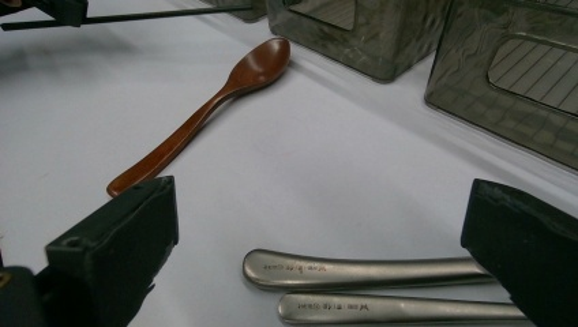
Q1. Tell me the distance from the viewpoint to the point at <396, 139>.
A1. 19.5 cm

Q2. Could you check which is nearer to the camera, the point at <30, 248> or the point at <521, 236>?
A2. the point at <521, 236>

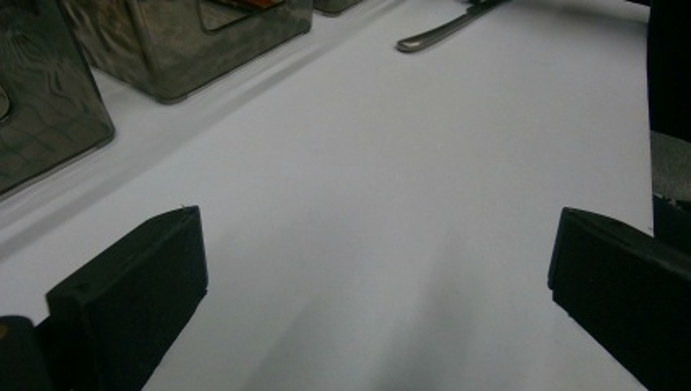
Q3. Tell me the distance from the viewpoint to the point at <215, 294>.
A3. 13.5 cm

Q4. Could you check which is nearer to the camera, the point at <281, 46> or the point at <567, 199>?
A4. the point at <567, 199>

